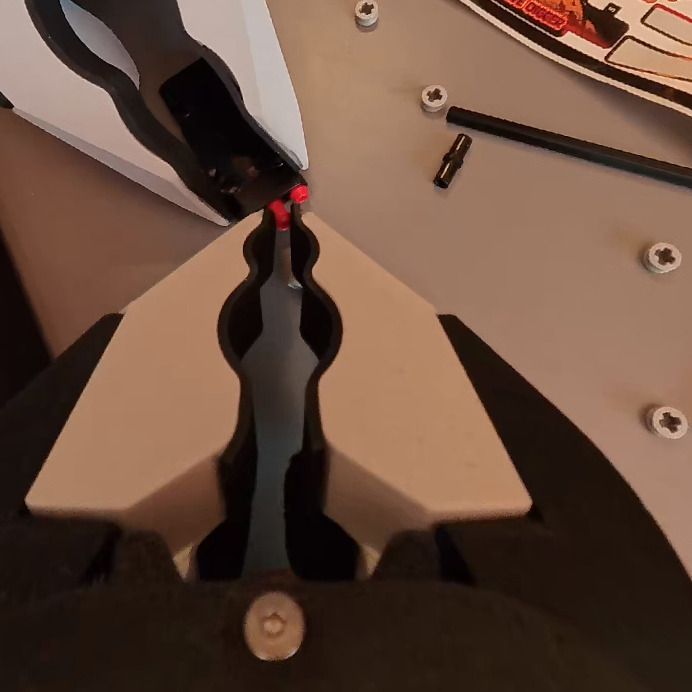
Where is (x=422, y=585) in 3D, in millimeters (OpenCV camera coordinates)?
(7, 23, 59)

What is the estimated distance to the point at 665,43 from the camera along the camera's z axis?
0.150 m

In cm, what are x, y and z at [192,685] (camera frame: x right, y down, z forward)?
(-1.4, 2.9, 4.9)

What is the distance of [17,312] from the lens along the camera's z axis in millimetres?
149

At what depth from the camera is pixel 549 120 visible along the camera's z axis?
0.153 meters

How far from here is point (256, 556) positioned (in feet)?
0.481

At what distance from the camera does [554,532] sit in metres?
0.069

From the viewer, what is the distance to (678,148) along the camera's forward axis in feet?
0.493

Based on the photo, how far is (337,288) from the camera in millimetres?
101

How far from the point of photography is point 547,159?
152 mm

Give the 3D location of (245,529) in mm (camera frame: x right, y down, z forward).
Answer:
(-29, 47, 147)

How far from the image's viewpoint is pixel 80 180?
0.519ft
